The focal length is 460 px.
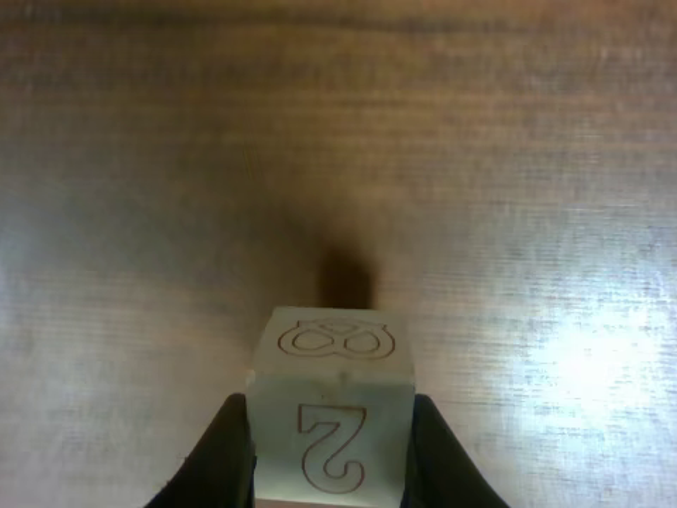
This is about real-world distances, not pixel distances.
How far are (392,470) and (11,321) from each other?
117 mm

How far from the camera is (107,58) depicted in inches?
4.05

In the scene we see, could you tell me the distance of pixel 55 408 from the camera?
14.0 cm

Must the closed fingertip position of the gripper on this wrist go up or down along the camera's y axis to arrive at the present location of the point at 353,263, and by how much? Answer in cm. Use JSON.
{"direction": "up", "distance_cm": 3.2}

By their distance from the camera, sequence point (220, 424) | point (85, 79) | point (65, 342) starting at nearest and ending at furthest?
point (220, 424)
point (85, 79)
point (65, 342)

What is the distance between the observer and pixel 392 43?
98mm

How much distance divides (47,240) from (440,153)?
4.11 inches

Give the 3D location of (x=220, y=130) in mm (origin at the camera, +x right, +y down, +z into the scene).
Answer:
(-28, -29, 107)

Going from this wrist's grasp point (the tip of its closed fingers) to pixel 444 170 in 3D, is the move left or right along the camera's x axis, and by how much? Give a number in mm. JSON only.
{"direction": "right", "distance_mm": 27}

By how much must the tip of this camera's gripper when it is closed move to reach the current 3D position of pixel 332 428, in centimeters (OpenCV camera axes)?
(0.1, -0.4, -1.5)

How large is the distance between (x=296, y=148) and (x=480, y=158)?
0.042m

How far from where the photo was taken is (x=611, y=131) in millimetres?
101

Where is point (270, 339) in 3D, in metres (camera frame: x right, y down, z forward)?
(-0.014, 0.017, 0.092)

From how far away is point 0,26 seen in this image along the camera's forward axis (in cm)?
10.2

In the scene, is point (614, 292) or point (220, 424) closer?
point (220, 424)

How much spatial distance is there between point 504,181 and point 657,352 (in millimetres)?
62

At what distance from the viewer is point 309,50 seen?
0.099 metres

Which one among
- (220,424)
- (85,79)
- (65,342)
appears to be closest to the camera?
(220,424)

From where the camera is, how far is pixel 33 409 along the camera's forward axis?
0.141 m

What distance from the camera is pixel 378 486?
3.30 inches

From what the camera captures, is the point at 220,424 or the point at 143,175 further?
the point at 143,175

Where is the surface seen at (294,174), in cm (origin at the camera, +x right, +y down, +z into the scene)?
(-1.1, -1.9, 10.9)

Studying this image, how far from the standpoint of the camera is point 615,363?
4.76 inches

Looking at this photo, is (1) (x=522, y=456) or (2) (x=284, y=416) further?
(1) (x=522, y=456)

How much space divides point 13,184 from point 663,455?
0.627 feet

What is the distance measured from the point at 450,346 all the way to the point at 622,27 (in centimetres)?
8.2

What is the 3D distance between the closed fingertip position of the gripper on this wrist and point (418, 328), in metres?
0.038
